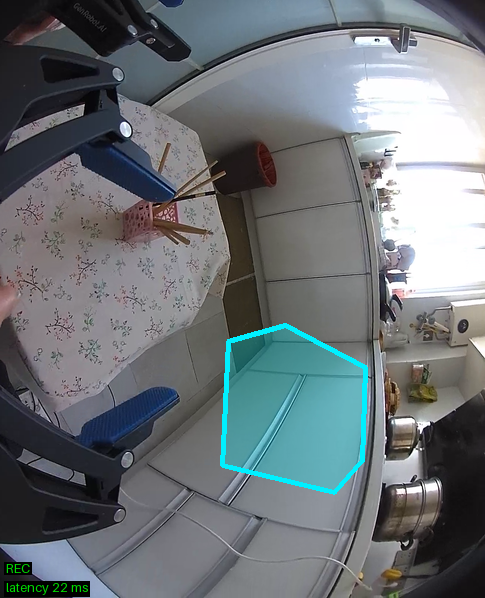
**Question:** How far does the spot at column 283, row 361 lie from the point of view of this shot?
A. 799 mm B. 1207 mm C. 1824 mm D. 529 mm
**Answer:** B

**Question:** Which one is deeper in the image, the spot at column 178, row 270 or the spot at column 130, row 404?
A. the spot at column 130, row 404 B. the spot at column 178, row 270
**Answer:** B

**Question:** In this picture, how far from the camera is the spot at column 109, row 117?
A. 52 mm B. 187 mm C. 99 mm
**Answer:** A

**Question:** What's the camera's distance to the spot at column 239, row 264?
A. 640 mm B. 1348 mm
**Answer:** B

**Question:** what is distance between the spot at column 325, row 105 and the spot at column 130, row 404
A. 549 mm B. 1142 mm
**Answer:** B

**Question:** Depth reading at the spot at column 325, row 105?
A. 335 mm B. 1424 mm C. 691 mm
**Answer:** C

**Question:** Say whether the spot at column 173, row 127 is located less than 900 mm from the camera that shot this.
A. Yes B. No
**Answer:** A

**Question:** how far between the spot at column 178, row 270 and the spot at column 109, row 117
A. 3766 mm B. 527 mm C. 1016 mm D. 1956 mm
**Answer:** B

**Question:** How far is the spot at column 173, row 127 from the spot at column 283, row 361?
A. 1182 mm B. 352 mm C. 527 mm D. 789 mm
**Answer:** A

